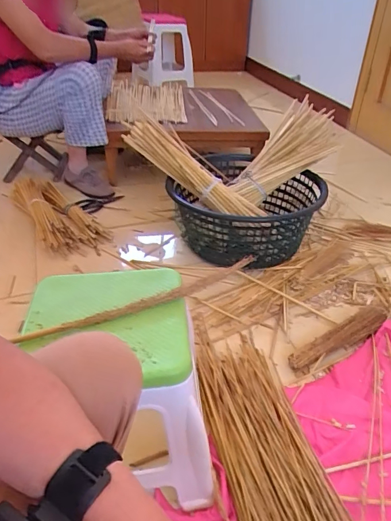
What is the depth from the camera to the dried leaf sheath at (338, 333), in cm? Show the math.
Edges: (292, 369), (385, 309)
Physical span across the line of sight: about 28.3 cm
Apparent span = sqrt((385 - 292)^2 + (369 - 309)^2) = 111 px
Focal length: about 400 px
Distance = focal length * physical span / apparent span = 400 * 28.3 / 111 = 102.0 cm
